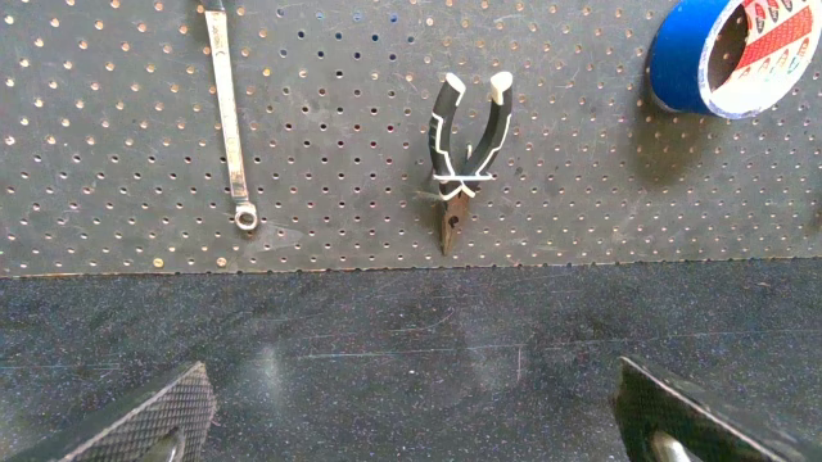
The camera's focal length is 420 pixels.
Query: Given the wrist camera frame, should the end effector be moved up or down to point directly at the wrench at x=229, y=117?
Result: Up.
Query: Relative to my gripper, is the wrench at x=229, y=117 on the left or the right?
Result: Left.
Query: Is the fingertip distance to the pegboard at x=335, y=193 shorter than 60 centimeters? (yes/no)
Result: Yes.
Query: Compute the distance along the gripper's forward axis from the finger tips to the wrench at x=229, y=117. I need it in centimeters.
Result: Approximately 22.9 centimeters.
